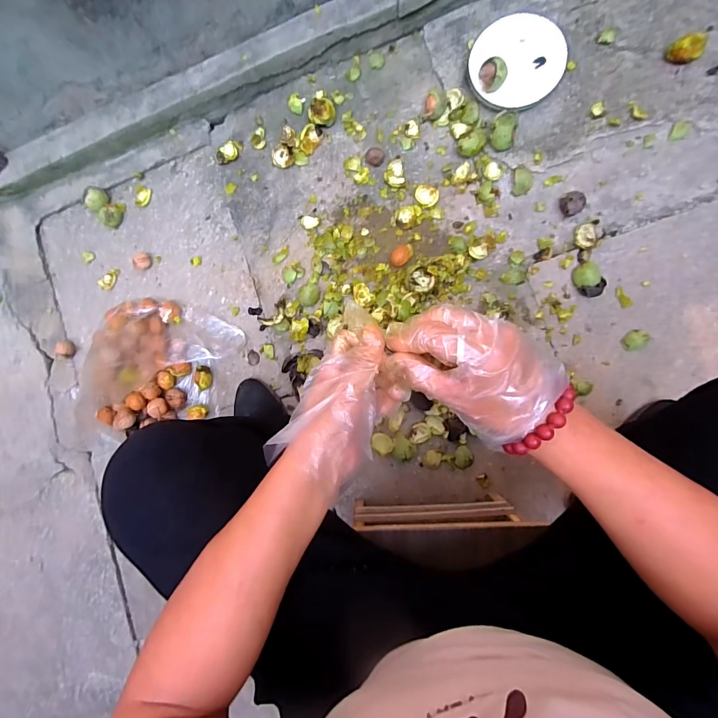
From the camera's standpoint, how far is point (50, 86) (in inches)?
27.52

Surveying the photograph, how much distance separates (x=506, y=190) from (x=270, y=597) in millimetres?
796

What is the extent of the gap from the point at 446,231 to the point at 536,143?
232mm

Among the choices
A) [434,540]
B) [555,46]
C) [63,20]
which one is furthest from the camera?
[555,46]

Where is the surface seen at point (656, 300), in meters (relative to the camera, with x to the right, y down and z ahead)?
(0.532, -0.104, 0.757)

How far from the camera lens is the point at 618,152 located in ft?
2.576

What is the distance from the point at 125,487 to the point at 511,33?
0.991m

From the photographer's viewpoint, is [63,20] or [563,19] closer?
[63,20]

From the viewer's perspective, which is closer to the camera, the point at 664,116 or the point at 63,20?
the point at 63,20

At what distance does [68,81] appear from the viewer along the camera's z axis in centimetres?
70.3

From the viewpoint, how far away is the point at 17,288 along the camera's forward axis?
0.830m

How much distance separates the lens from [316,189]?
82.0cm

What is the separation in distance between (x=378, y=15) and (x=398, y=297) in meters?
0.522

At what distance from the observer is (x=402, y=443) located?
29.24 inches

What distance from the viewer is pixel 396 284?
0.788 metres

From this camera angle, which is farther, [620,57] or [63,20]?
[620,57]

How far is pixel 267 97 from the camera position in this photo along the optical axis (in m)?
0.827

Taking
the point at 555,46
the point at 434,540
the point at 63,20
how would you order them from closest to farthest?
the point at 434,540 < the point at 63,20 < the point at 555,46

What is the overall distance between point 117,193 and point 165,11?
353mm

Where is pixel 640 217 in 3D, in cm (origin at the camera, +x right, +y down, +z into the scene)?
(51.1, -25.8, 77.2)

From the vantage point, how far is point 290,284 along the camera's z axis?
2.635ft

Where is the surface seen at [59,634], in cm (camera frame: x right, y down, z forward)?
(-65.4, 60.1, 78.7)

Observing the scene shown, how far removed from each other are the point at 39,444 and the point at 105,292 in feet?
1.190
